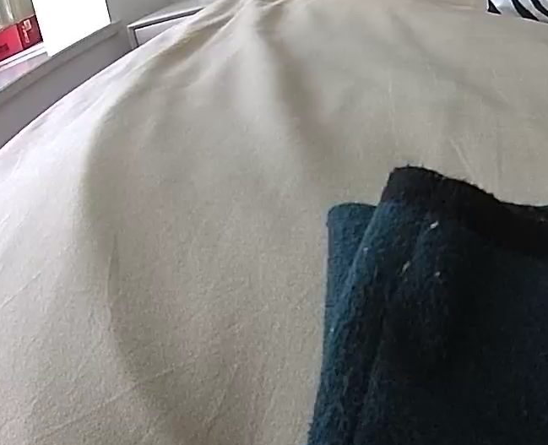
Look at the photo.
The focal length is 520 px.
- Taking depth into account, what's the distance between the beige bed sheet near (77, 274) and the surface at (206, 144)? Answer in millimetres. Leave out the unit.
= 104
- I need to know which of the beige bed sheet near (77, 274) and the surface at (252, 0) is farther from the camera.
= surface at (252, 0)
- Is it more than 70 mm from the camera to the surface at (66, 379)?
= yep
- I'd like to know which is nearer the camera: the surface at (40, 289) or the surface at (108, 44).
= surface at (40, 289)
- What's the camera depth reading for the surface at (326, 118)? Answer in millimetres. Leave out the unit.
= 273
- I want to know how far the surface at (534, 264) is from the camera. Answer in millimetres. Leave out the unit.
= 116
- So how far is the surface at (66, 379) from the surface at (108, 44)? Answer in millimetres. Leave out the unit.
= 1560
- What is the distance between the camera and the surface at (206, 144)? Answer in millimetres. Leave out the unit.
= 271
